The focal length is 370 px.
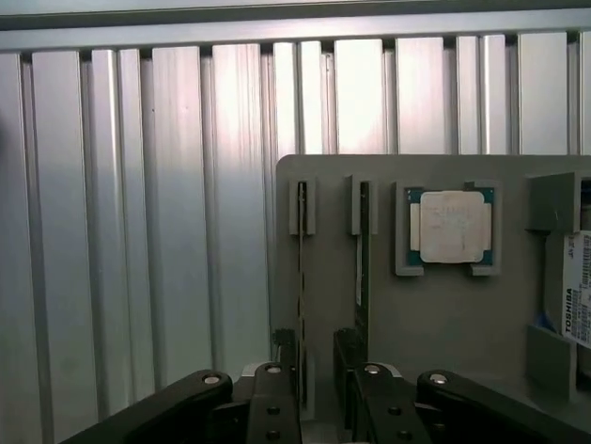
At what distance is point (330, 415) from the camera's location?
234 millimetres

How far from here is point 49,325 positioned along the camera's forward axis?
0.803ft

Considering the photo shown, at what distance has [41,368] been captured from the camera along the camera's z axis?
246mm

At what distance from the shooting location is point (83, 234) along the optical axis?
24.4 cm

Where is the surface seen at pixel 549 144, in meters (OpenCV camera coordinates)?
(0.165, -0.050, 0.239)

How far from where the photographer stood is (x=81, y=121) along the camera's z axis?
24.3cm

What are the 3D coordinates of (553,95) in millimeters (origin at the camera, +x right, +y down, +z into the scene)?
(168, -82, 239)

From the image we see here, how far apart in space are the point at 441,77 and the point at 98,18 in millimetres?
229

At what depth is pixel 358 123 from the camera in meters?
0.241

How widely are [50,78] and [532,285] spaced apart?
0.342 meters

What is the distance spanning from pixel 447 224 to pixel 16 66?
29.7 cm

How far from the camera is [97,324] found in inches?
9.64

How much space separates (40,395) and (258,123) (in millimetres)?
235

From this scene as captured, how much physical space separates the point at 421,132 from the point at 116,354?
0.817 ft

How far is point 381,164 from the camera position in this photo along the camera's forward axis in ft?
0.769

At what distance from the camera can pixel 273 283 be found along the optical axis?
9.59 inches

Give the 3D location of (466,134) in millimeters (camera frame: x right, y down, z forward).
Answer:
(111, -57, 240)

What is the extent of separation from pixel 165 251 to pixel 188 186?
45 millimetres
